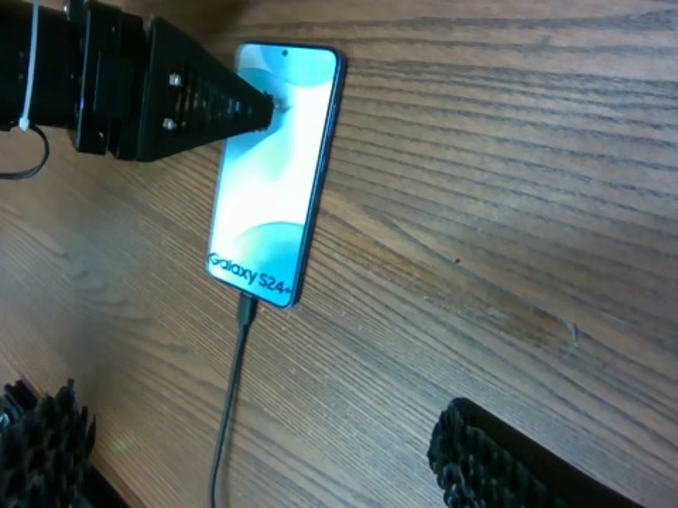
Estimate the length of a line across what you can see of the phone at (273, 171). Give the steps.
Physical span ≈ 15.6 cm
Opposite edges: (255, 296), (293, 45)
Span in the image = sqrt((293 - 255)^2 + (296 - 45)^2) = 254 px
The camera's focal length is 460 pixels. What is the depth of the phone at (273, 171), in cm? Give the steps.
Depth = focal length * physical span / span in the image = 460 * 15.6 / 254 = 28.3 cm
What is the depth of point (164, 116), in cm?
22.3
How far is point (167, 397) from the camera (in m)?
0.385
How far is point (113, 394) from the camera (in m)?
0.433
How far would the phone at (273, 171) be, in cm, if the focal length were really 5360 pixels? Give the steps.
Depth = focal length * physical span / span in the image = 5360 * 15.6 / 254 = 329.2 cm
